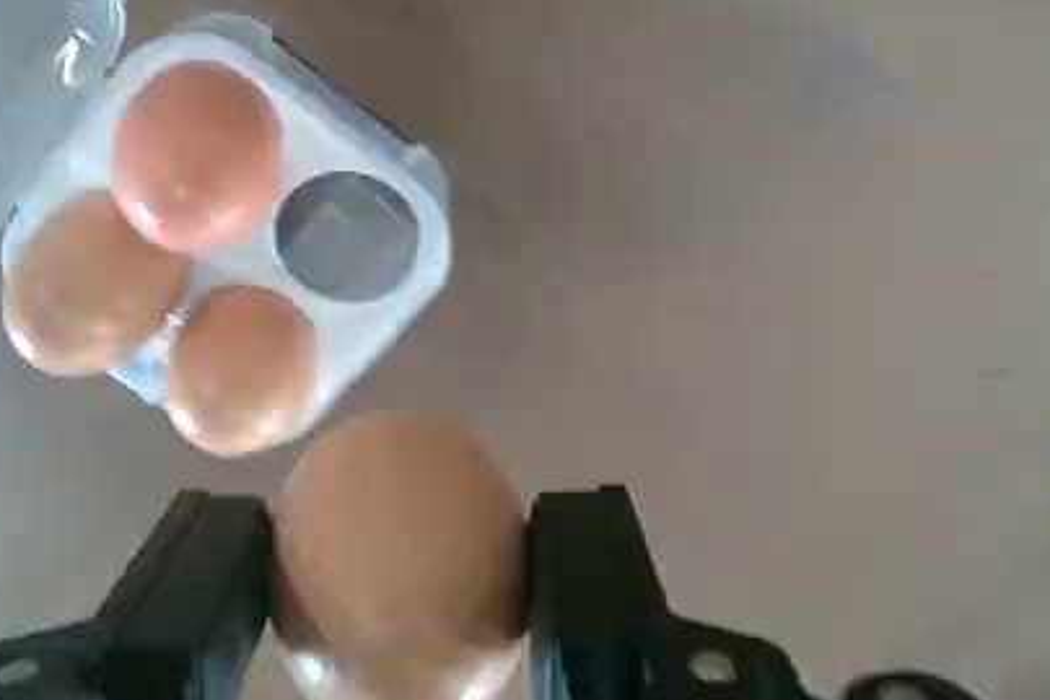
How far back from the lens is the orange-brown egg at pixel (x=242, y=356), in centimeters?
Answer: 27 centimeters.
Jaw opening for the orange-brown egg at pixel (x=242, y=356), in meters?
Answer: 0.04 meters.
